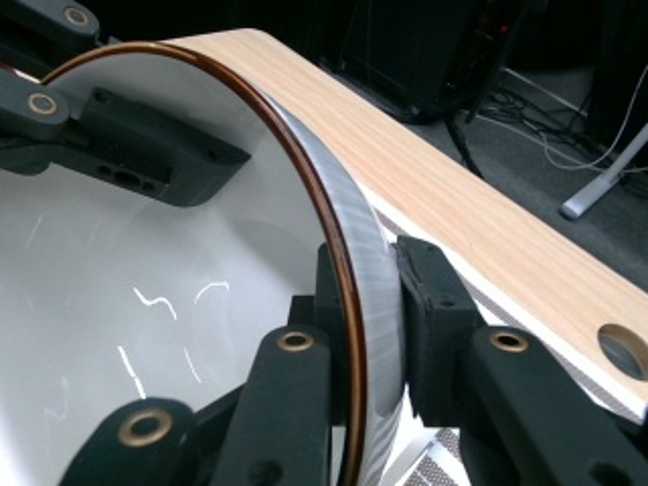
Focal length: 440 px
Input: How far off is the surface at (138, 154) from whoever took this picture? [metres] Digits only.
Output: 0.095
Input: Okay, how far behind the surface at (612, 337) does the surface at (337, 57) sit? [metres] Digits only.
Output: 1.338
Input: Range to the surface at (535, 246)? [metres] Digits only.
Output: 0.397
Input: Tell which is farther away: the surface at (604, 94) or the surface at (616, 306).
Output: surface at (604, 94)
